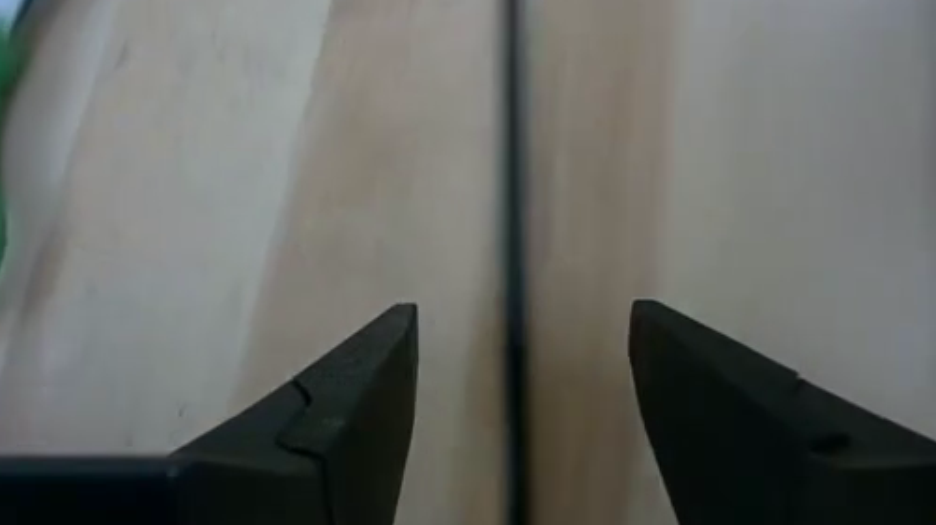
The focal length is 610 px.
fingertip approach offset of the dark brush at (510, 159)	3 centimetres
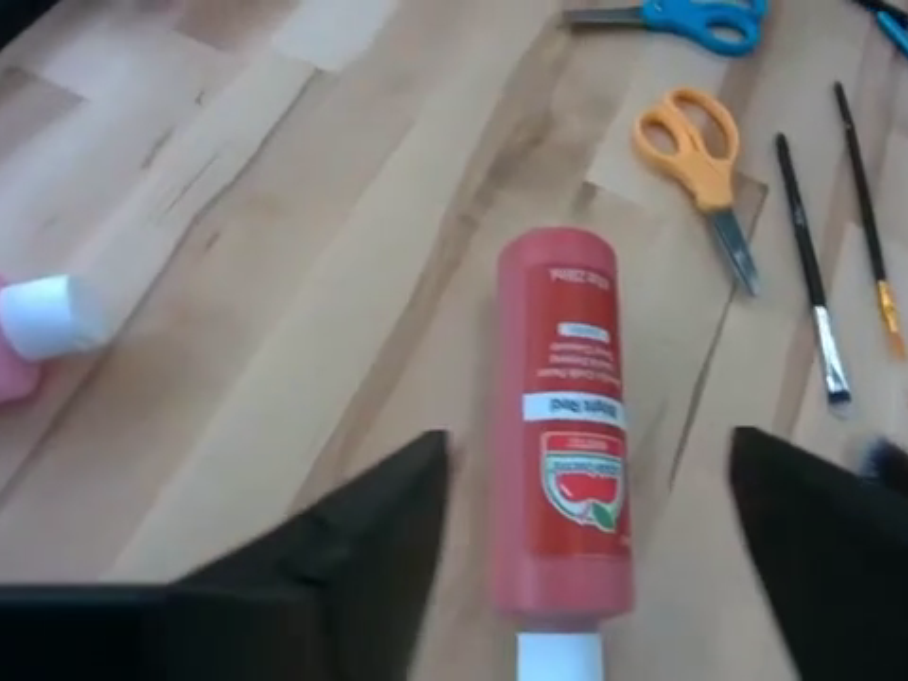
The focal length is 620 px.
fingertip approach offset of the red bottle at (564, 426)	8 centimetres
